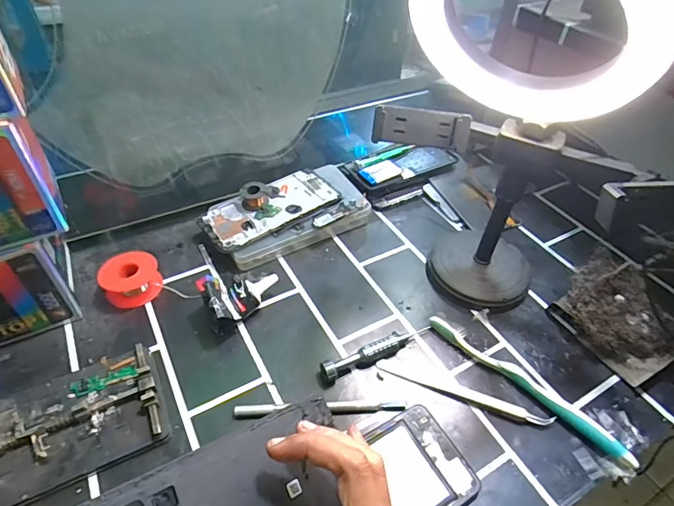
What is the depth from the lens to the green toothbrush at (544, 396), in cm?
36.6
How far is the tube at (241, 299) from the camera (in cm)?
40.4
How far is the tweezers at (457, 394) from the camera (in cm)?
36.0
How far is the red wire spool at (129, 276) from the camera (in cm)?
42.1
